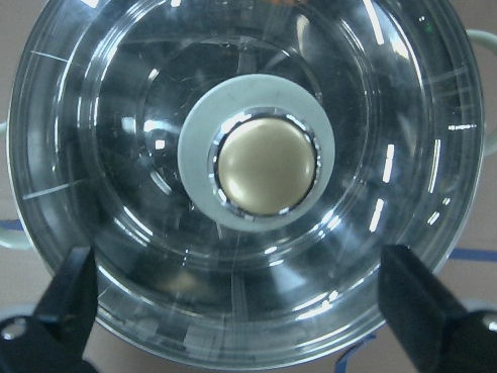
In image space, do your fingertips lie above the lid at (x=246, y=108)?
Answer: no
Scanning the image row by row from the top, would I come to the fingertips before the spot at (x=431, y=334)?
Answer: yes
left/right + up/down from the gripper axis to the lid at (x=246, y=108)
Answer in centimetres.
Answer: right by 0.6 centimetres, then up by 4.6 centimetres
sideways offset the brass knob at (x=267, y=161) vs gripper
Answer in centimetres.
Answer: right by 1.3 centimetres
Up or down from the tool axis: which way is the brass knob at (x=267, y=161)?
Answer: up
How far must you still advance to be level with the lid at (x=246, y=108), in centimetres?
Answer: 4.2 centimetres
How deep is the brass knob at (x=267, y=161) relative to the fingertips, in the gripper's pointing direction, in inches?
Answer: 1.1 inches
